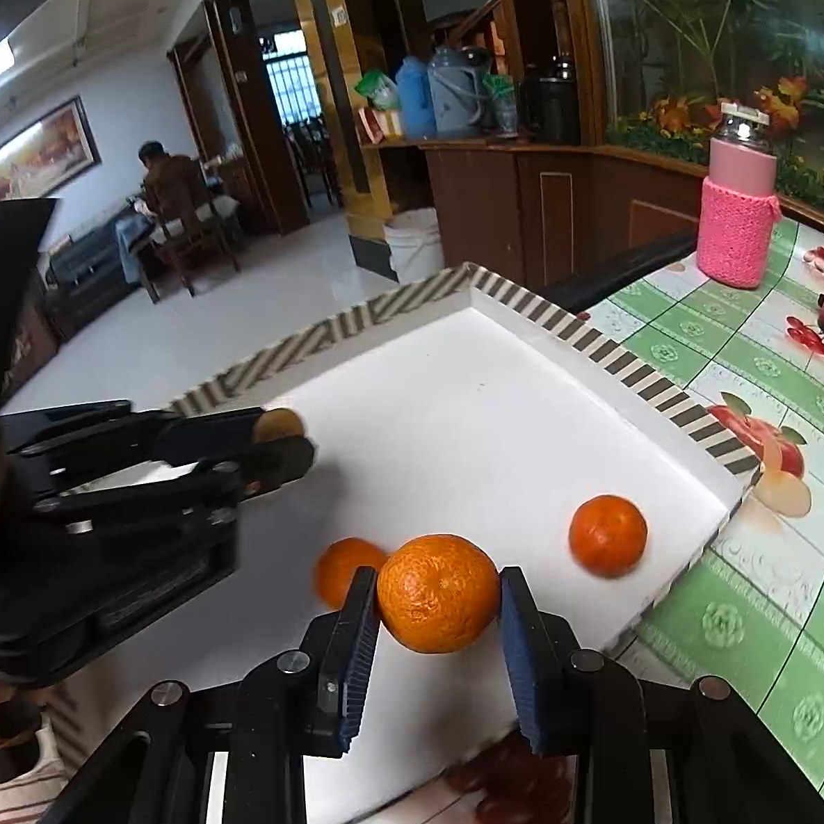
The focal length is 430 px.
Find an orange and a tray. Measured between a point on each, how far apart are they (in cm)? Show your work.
Orange: pixel (436, 587), depth ≈ 10.7 cm
Tray: pixel (455, 402), depth ≈ 23.7 cm
Difference in the image plane ≈ 6.9 cm
Depth difference = 23.7 - 10.7 = 13.0 cm
Straight-line distance = √(difference in the image plane² + depth difference²) = √(6.9² + 13.0²) = 14.7 cm
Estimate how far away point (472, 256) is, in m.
1.476
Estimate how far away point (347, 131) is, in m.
1.522
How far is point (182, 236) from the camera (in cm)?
226.4
